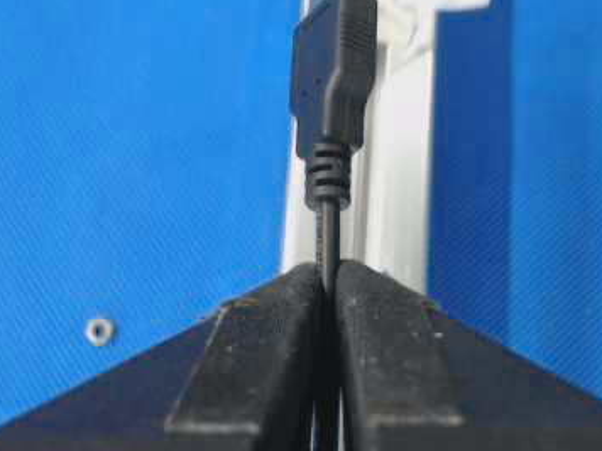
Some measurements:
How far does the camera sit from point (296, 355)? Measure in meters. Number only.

0.122

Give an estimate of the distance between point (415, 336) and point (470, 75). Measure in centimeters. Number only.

15.7

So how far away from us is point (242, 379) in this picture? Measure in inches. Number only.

4.3

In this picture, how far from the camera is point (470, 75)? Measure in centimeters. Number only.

26.6

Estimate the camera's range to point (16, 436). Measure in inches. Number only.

3.7

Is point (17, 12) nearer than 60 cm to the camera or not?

Yep.

